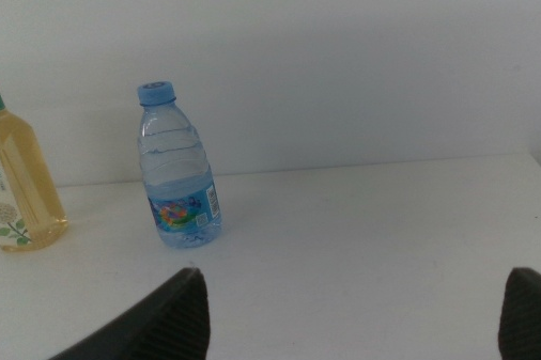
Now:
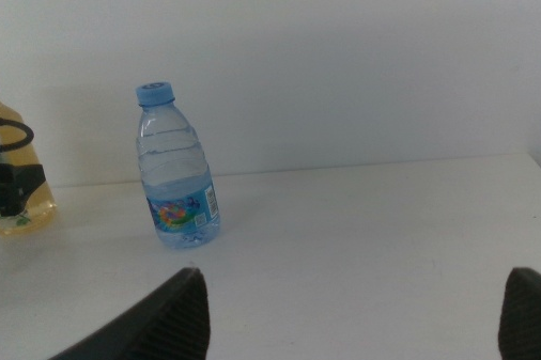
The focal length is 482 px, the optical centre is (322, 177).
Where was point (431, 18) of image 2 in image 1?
[432, 18]
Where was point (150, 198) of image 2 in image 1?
[151, 197]
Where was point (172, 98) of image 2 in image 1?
[173, 98]
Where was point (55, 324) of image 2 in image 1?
[57, 323]
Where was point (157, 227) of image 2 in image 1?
[159, 226]
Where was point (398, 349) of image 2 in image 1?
[398, 349]
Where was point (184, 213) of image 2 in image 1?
[185, 212]
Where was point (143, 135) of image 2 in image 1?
[145, 134]
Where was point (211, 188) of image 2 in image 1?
[212, 188]
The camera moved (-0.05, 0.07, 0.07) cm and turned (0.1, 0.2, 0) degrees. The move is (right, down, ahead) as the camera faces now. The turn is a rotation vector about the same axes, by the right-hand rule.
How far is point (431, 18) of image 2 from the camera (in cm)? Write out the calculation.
Same point in image 1: (432, 18)
Lens distortion: small
With the camera's turn undone = (432, 18) rotated by (-0.1, -0.2, 0) degrees = (430, 19)
Disparity in x = 430 − 431 = -1 px, too small to triangulate
Depth ≈ 57.0 cm
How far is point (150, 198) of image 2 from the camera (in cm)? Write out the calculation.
Same point in image 1: (151, 197)
Lens distortion: small
With the camera's turn undone = (151, 197) rotated by (-0.1, -0.2, 0) degrees = (149, 198)
Disparity in x = 149 − 150 = -1 px, too small to triangulate
Depth ≈ 48.6 cm
